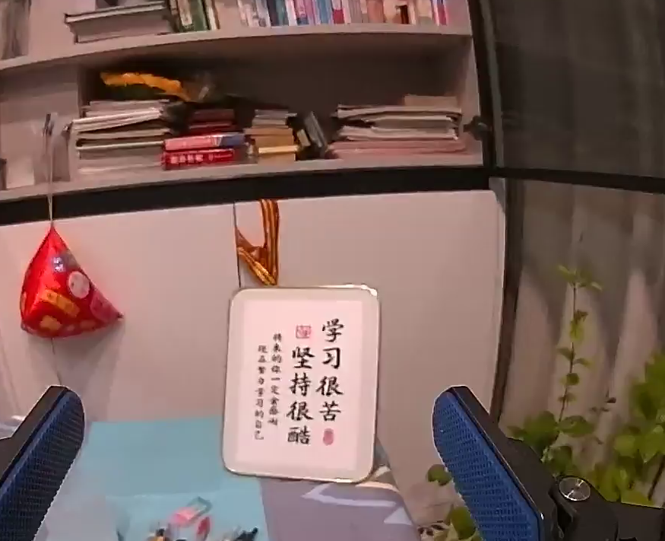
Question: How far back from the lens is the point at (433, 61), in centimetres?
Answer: 104.5 cm.

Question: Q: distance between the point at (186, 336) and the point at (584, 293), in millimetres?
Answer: 739 mm.

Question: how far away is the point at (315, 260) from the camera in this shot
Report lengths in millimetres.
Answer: 858 mm.

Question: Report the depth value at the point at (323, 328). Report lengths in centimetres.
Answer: 56.7 cm.

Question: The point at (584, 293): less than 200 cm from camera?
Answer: Yes.

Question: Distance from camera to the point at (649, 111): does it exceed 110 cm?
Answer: No.

